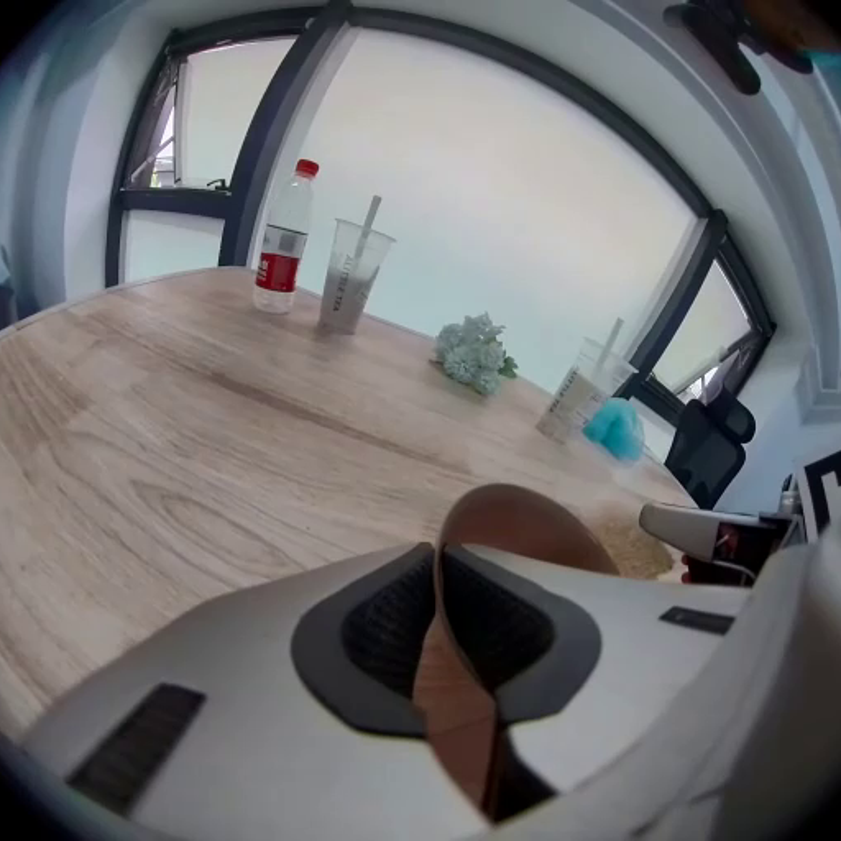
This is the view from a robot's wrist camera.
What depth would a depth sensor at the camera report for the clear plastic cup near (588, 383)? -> Approximately 314 mm.
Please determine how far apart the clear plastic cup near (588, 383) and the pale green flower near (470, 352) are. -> Approximately 179 mm.
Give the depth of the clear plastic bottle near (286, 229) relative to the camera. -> Approximately 256 mm.
